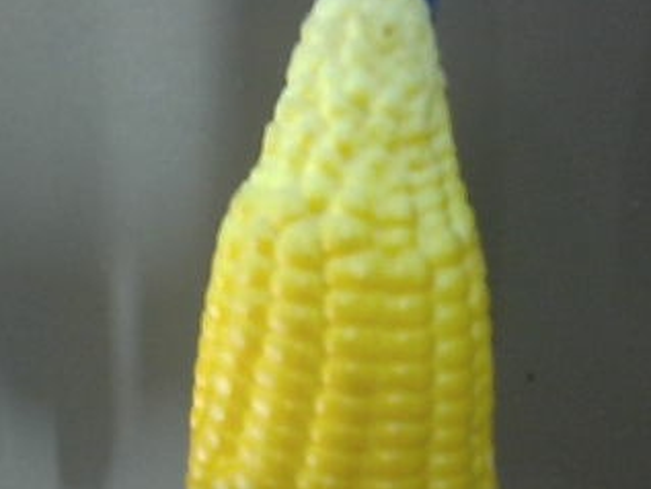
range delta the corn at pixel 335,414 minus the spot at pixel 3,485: -57 mm
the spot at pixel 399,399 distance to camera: 118 mm
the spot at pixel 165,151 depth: 158 mm
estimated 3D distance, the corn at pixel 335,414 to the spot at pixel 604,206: 69 mm
